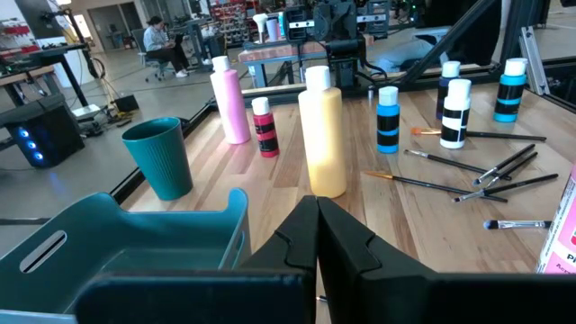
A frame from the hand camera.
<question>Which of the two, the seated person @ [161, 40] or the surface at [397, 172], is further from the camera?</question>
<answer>seated person @ [161, 40]</answer>
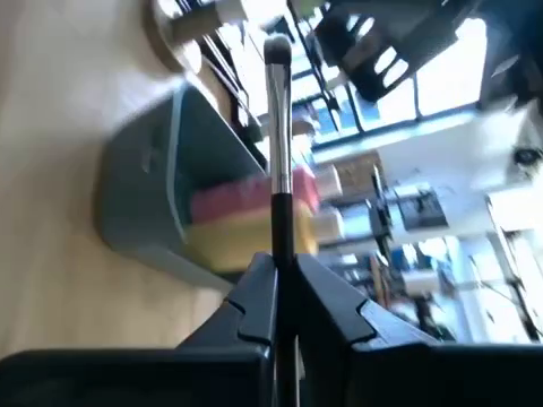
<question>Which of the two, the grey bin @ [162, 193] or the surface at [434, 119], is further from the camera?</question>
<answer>surface at [434, 119]</answer>
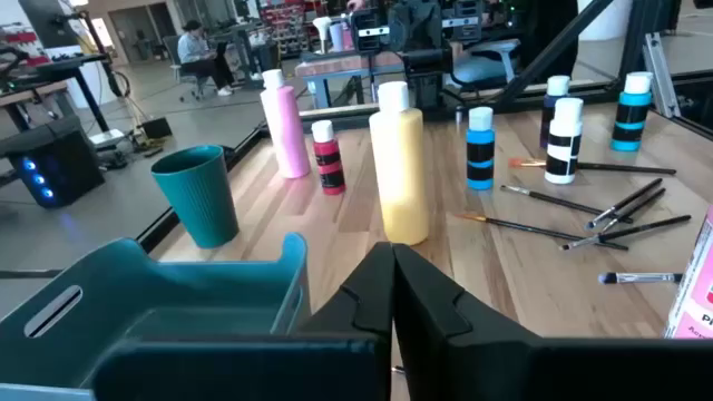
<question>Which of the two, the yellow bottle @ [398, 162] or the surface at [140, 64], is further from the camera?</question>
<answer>surface at [140, 64]</answer>
